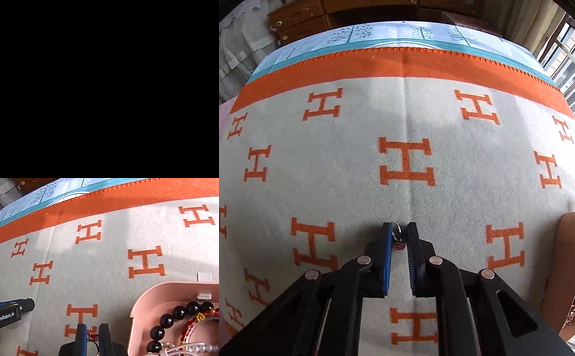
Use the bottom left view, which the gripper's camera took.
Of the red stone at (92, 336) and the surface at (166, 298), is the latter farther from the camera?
no

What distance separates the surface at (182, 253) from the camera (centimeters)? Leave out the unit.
21.6

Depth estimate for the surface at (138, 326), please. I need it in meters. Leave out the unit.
0.157

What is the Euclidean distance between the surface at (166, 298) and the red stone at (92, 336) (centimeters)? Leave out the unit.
9.6

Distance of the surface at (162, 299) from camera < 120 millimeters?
no

